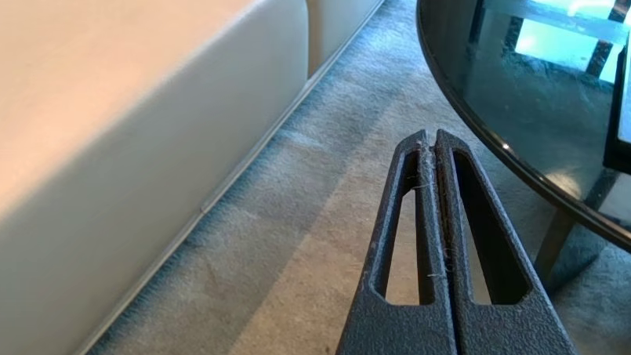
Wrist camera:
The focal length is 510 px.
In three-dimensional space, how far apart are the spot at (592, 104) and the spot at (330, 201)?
Approx. 0.594 m.
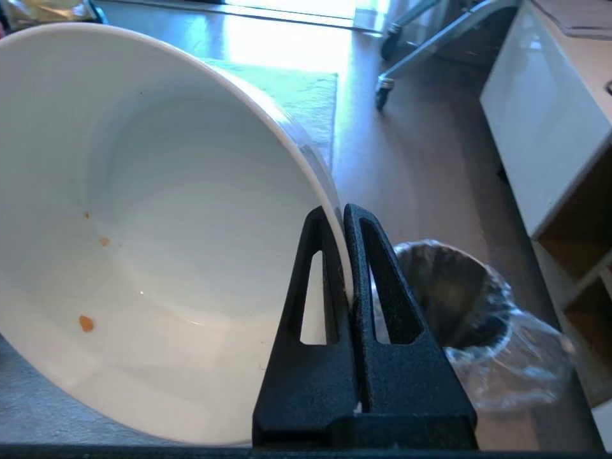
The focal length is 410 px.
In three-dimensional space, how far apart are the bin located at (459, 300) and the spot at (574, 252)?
Approx. 0.436 m.
